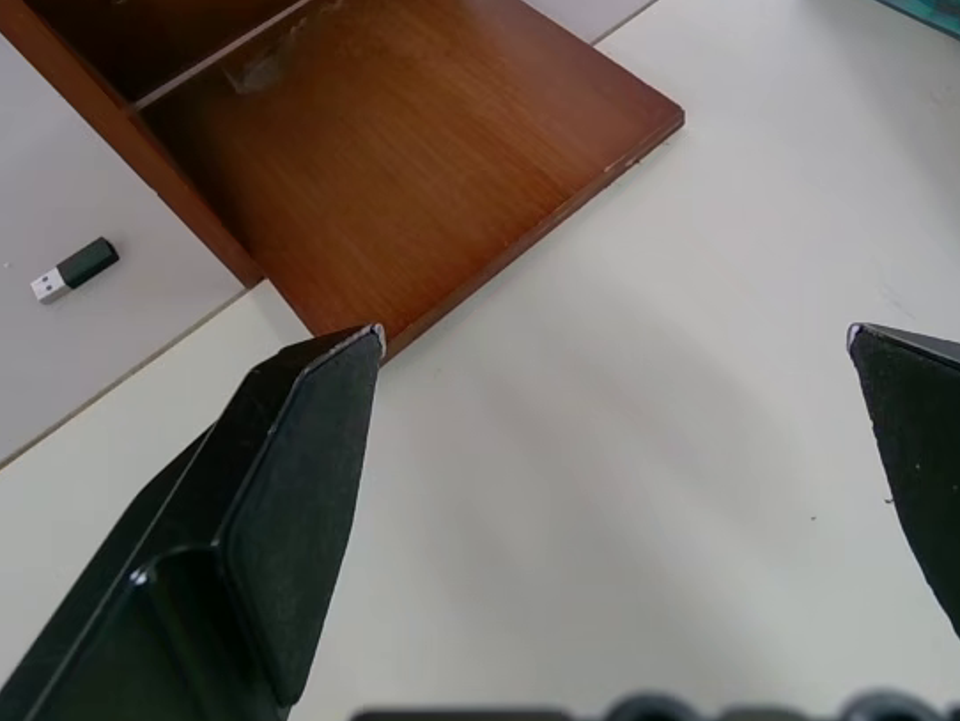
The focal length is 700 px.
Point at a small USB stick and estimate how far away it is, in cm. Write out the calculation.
Pixel: (75, 266)
Edge pixels: (35, 297), (112, 246)
Size in pixels = √((112 − 35)² + (297 − 246)²) = 92 px
True size ≈ 3.8 cm
Distance from the camera = focal length × true size ÷ size in pixels = 700 × 3.8 ÷ 92 = 28.9 cm
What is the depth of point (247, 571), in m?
0.061
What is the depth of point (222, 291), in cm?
27.2
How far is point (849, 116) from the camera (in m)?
0.278
